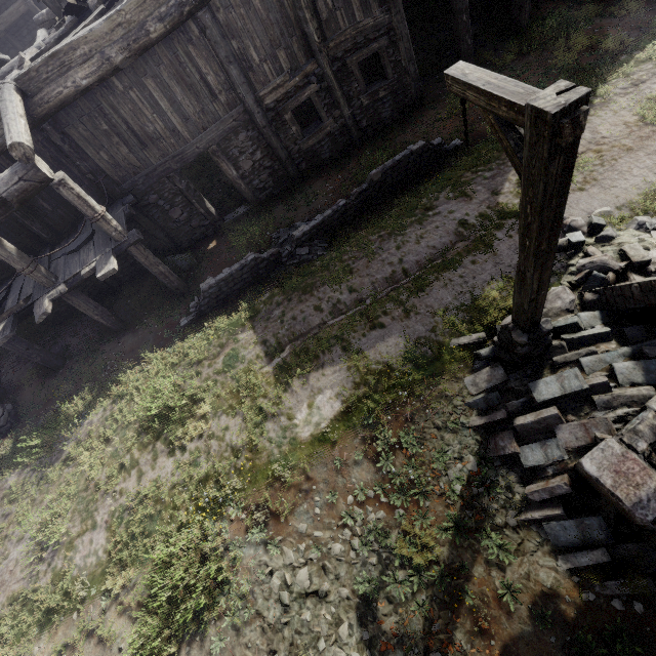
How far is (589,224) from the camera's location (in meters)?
6.82

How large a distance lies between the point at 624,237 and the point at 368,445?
6.43 m

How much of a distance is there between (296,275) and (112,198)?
614 cm

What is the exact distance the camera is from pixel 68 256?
9.30 metres

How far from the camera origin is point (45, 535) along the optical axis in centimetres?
725

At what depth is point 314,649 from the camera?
16.5 feet

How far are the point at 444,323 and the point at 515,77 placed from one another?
30.6ft

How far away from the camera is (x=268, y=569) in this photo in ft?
18.8

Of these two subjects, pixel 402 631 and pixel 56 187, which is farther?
pixel 56 187

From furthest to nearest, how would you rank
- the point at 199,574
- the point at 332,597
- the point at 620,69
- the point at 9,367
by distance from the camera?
the point at 9,367
the point at 620,69
the point at 199,574
the point at 332,597

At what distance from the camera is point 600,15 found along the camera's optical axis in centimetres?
1058

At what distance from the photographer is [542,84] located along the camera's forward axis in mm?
9828

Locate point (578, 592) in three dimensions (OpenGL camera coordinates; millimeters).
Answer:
(3385, -3578, -4430)

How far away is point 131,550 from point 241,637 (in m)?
2.92

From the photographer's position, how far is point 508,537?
4945mm

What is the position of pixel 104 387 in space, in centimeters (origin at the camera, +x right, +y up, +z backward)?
(-647, -173, -948)

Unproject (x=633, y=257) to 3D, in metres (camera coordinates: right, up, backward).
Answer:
(5.53, 1.27, -5.93)

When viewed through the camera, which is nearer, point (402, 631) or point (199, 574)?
point (402, 631)

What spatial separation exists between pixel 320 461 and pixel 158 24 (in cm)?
1066

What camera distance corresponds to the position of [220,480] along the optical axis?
22.1ft

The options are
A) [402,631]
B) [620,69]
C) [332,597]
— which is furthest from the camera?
[620,69]

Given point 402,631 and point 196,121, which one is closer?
point 402,631

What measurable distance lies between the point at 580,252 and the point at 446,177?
4030mm
